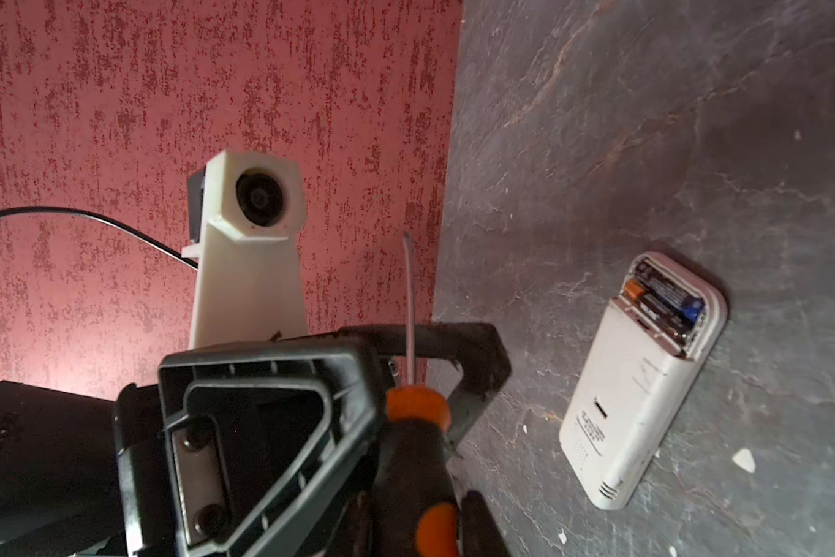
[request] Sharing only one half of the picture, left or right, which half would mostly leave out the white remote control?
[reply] left
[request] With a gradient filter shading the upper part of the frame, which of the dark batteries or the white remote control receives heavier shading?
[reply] the dark batteries
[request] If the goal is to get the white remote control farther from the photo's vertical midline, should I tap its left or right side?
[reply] left
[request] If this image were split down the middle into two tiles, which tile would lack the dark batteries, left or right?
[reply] left
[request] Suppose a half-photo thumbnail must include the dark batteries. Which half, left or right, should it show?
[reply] right
